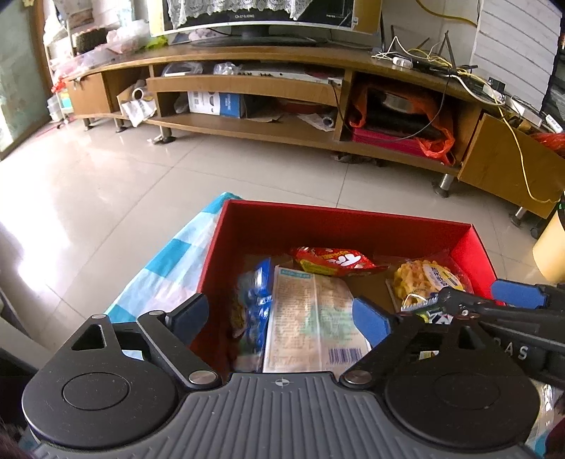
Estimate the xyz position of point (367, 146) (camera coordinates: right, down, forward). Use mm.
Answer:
(261, -284, 747)

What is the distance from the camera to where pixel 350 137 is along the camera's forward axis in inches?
30.36

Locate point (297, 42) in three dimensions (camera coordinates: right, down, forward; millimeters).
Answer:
(53, -664, 711)

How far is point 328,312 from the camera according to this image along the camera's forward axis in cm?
19.1

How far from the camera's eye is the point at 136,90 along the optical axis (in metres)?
0.902

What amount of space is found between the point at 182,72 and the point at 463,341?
3.242 ft

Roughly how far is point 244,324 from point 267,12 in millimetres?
956

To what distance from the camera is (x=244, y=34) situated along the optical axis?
808mm

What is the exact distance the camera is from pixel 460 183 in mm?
874

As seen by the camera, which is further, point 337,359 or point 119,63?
point 119,63

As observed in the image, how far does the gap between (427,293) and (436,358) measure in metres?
0.177

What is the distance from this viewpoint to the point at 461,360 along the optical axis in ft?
0.190

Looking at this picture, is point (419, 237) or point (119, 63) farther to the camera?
point (119, 63)

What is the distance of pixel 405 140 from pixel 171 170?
2.602 feet

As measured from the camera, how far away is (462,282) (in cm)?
22.7

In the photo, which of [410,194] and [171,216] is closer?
[171,216]

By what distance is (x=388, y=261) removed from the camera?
28.8cm

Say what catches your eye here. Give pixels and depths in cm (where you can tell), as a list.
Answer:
- blue pack (254, 307): 20.8 cm
- pale flat pack (311, 325): 17.8 cm
- blue-and-white checked cloth (170, 268): 28.4 cm
- yellowish cylinder (551, 244)
- long wooden TV stand (283, 88): 65.3 cm
- tiled floor (141, 170): 88.2 cm
